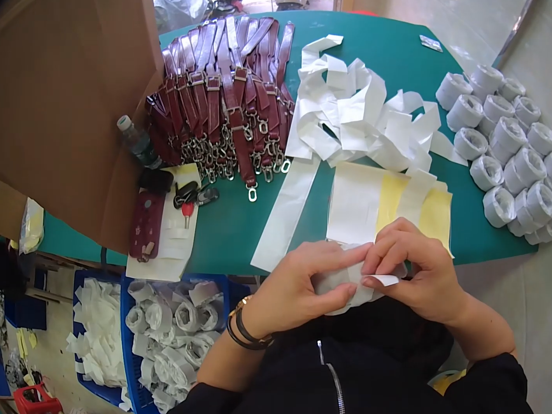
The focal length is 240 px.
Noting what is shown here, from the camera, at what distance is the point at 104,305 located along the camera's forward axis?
0.90m

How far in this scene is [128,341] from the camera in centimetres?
68.3

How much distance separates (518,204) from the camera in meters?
0.36

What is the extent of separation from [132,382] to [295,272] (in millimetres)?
960

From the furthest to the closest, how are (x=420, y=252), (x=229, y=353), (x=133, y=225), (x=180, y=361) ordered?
(x=180, y=361)
(x=133, y=225)
(x=229, y=353)
(x=420, y=252)

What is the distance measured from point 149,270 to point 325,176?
1.449 ft

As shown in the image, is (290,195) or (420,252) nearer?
(420,252)

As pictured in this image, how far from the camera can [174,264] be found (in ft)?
1.53

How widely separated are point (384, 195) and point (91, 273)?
4.358 ft

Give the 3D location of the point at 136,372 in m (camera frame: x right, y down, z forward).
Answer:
(-0.583, 0.640, 0.662)

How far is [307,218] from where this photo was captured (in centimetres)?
48.5

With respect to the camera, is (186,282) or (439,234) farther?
(186,282)

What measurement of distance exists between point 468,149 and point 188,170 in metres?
0.72

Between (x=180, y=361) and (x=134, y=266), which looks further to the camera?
(x=180, y=361)

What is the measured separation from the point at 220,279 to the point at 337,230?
1.581 feet

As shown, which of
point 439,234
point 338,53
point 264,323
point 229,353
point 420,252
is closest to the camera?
point 420,252

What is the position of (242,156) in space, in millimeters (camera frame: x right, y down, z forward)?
(-74, -109, 505)

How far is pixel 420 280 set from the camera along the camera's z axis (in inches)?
7.27

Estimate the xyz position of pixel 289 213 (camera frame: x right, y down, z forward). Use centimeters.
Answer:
(2.7, 1.3, 49.5)

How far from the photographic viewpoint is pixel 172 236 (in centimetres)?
49.7

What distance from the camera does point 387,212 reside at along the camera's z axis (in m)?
0.46

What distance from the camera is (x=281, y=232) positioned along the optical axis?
0.48 m

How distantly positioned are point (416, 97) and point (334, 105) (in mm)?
226
